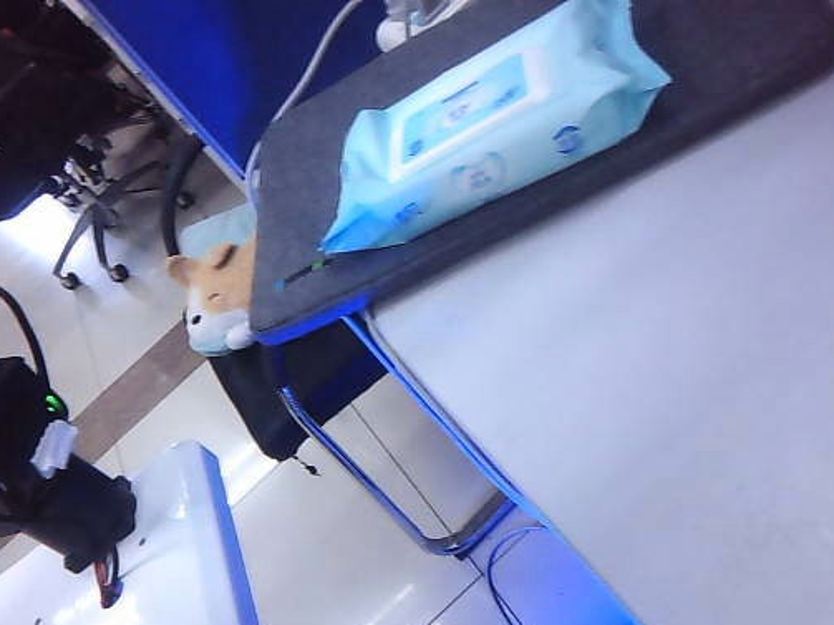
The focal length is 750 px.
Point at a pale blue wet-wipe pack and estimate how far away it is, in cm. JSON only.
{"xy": [561, 90], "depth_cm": 43.8}
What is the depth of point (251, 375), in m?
1.13
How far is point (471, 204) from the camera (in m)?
0.48
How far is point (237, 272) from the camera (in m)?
1.13
